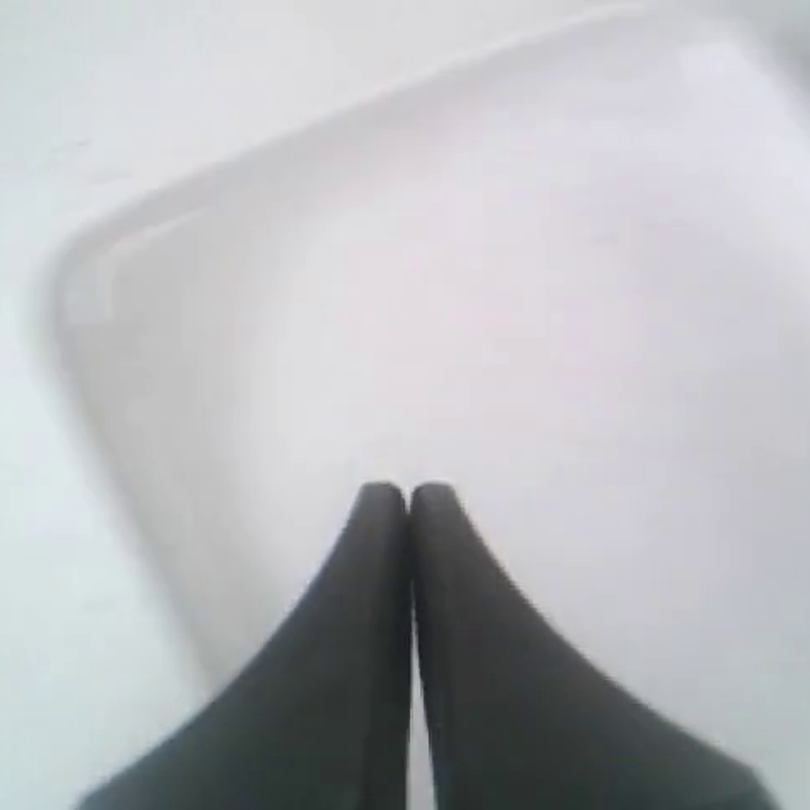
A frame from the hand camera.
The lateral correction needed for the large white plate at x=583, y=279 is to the right.
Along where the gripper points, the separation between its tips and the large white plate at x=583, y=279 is 0.146 m.
